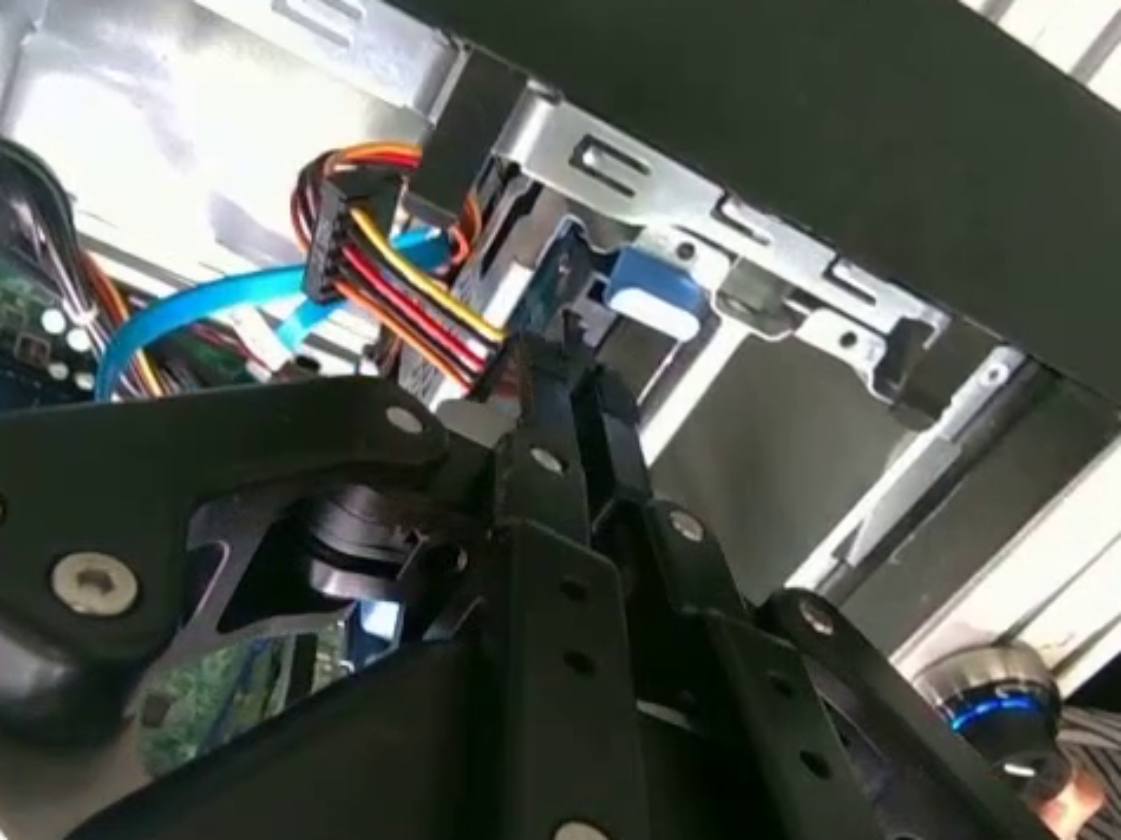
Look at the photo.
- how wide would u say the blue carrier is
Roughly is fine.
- 1 centimetre.
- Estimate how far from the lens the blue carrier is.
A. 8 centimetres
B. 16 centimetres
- B. 16 centimetres
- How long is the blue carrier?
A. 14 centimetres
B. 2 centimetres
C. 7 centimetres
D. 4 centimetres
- B. 2 centimetres
